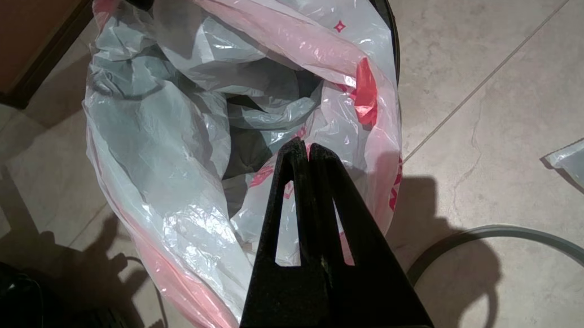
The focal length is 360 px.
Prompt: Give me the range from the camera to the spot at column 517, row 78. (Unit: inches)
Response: The range from the camera to the spot at column 517, row 78 is 18.3 inches.

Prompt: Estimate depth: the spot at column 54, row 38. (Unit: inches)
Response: The spot at column 54, row 38 appears at a camera distance of 26.4 inches.

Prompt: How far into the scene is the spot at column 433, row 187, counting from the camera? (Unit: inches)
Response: The estimated depth of the spot at column 433, row 187 from the camera is 18.8 inches.

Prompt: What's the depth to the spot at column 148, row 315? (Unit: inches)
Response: The distance between the lens and the spot at column 148, row 315 is 22.5 inches.

